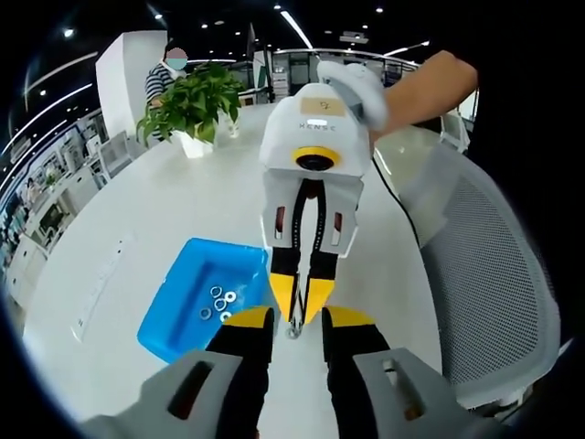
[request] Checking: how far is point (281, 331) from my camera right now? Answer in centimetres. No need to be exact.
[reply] Point (281, 331) sits about 20 centimetres away.
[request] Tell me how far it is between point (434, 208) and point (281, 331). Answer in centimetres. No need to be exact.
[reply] My estimate is 34 centimetres.
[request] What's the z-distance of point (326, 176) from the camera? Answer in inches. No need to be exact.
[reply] 6 inches or so.
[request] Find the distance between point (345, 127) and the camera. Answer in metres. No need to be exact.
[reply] 0.09 metres or so.
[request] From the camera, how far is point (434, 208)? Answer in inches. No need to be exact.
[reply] 12 inches.
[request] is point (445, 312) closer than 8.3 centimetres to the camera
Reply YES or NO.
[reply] NO
